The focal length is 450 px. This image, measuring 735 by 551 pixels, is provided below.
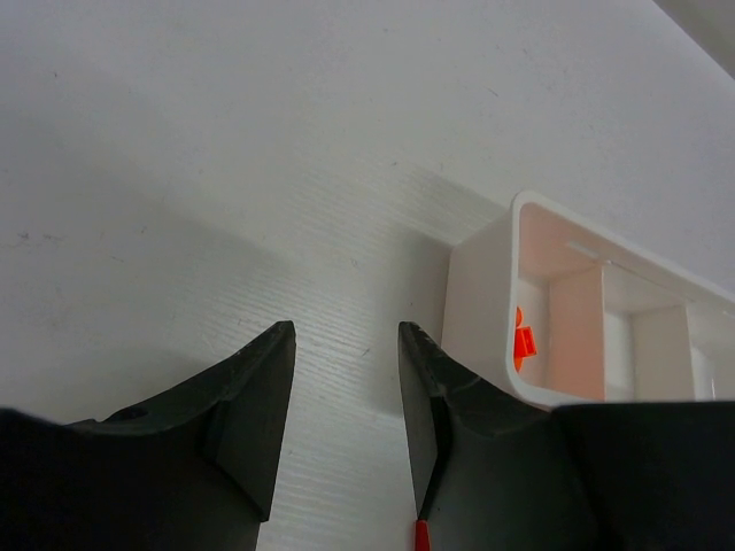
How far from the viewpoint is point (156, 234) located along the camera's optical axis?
0.19 metres

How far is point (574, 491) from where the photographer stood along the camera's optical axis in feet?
0.12

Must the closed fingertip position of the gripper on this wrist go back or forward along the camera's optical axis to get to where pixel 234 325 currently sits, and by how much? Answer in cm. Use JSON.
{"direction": "forward", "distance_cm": 4.5}

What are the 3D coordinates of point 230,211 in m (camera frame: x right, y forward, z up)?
(-0.064, 0.206, 0.032)

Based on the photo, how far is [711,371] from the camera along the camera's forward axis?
1.189ft

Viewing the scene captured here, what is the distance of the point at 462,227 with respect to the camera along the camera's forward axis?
0.27m

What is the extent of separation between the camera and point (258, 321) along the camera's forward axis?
0.20m

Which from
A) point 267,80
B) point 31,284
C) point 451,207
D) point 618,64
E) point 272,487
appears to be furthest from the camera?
point 618,64

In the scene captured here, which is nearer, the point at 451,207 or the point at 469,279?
the point at 469,279

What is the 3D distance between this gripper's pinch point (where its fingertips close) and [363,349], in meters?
0.07

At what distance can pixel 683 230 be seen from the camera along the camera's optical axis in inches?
15.73

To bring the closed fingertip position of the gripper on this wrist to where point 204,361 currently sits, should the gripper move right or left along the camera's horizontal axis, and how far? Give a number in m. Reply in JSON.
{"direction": "left", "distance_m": 0.063}

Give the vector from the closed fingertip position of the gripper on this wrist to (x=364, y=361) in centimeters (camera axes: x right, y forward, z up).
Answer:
(0.3, 7.1, -2.2)

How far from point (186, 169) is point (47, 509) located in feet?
0.61

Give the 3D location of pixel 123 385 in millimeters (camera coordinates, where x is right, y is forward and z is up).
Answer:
(-94, 170, -39)

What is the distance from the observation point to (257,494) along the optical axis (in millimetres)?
98

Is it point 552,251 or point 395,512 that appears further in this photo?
point 552,251

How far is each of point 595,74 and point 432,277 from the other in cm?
28.0

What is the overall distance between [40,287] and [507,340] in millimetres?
182

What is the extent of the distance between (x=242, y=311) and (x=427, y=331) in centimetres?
9.9

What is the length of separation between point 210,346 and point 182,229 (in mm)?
52

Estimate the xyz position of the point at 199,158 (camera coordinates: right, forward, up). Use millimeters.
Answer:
(-78, 205, 56)

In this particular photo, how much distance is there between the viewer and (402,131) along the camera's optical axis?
26.7cm

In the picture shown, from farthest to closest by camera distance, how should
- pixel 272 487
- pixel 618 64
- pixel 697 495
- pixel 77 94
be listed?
1. pixel 618 64
2. pixel 77 94
3. pixel 272 487
4. pixel 697 495

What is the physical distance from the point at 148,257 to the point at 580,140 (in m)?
0.33

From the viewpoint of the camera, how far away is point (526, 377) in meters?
0.26
